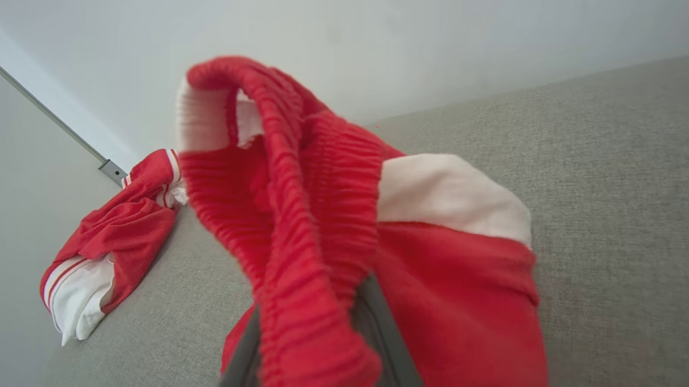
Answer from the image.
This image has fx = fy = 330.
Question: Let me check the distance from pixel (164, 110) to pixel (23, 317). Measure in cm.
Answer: approximately 62 centimetres

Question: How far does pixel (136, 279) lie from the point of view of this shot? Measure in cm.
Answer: approximately 35 centimetres

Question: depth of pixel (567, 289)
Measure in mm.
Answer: approximately 147 millimetres

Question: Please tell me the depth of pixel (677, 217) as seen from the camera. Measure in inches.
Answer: approximately 6 inches

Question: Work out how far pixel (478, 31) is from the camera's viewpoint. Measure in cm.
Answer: approximately 40 centimetres

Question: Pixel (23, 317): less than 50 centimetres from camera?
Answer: no

